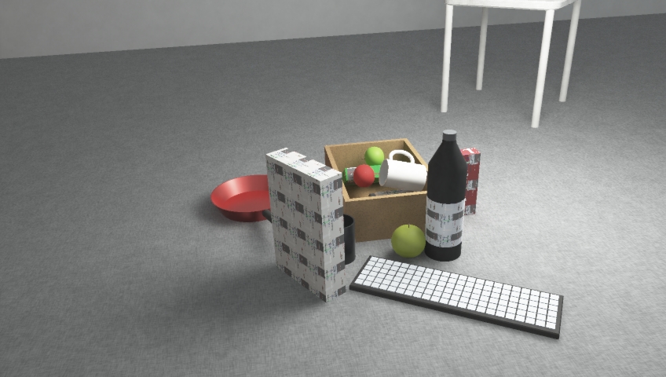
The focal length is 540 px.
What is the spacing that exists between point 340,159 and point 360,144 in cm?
7.6

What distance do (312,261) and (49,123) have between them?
1.73 m

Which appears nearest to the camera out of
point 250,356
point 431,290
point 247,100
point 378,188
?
point 250,356

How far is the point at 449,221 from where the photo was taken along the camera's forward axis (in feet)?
4.07

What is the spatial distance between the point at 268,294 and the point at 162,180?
29.47 inches

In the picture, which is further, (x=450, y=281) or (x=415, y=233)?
(x=415, y=233)

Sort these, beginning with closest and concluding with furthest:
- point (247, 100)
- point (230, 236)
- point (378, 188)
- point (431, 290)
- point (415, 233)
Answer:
point (431, 290) → point (415, 233) → point (230, 236) → point (378, 188) → point (247, 100)

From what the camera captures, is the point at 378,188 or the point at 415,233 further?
the point at 378,188

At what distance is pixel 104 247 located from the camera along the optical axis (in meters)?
1.41

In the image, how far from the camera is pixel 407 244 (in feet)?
4.16

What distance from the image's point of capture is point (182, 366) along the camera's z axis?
101.3 centimetres

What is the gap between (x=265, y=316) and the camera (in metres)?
1.13

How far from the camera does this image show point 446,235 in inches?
49.48

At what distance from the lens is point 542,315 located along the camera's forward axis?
1.08 metres

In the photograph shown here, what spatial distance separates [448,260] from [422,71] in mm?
1799

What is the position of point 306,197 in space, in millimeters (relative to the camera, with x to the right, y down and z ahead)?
(-53, 18, 1092)

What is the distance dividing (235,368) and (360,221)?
49.9 cm

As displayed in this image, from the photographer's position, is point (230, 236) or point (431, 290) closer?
point (431, 290)

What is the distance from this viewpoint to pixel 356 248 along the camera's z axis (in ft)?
4.45

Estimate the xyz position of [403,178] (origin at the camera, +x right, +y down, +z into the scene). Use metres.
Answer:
(0.184, -0.026, 1.419)

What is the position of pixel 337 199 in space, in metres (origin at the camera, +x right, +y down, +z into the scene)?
(0.009, 0.023, 1.085)

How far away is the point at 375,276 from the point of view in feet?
4.00

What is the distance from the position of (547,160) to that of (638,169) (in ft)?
0.88
